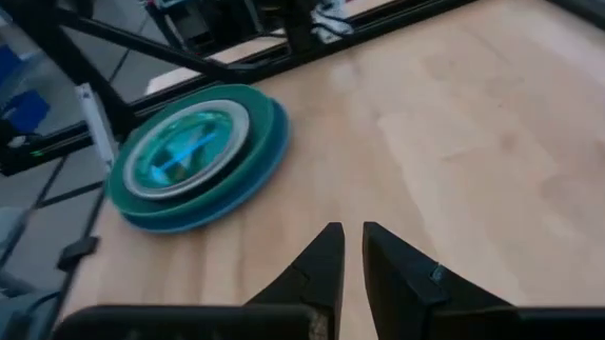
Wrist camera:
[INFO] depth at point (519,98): 38 centimetres.
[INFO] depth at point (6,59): 307 centimetres.
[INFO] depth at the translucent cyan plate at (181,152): 48 centimetres.
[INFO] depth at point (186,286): 36 centimetres.
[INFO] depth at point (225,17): 261 centimetres.
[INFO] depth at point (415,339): 6 centimetres.
